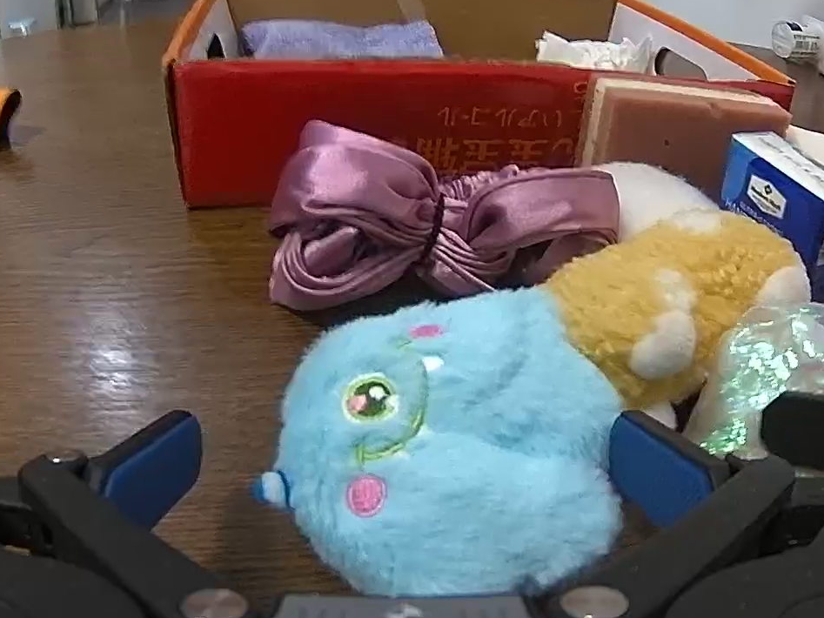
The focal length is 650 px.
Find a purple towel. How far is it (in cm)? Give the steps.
Location: (341, 36)
Edge pixels: (243, 39), (437, 39)
Size in pixels = 437 - 243 = 194 px
Actual size ~ 13.9 cm
Distance from the camera = focal length * actual size / size in pixels = 650 * 13.9 / 194 = 46.6 cm
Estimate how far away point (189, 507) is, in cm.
16.2
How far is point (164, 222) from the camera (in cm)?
28.3
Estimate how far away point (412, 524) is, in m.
0.130
